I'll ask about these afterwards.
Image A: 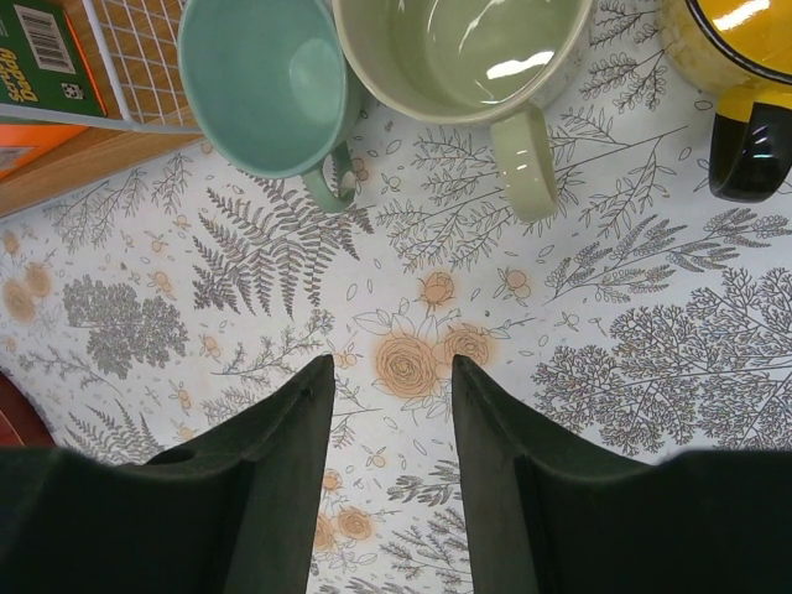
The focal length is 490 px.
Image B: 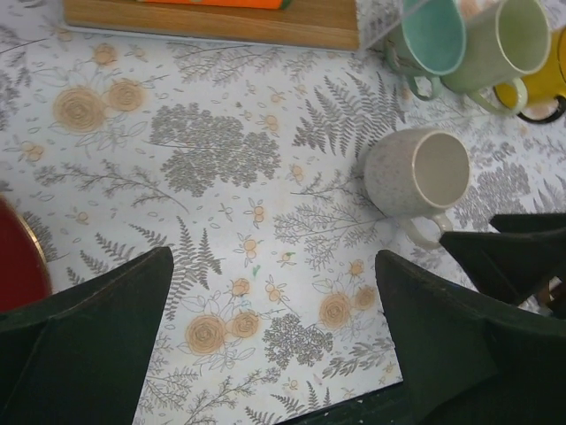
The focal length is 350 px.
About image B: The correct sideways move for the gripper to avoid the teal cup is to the left.
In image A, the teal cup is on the left.
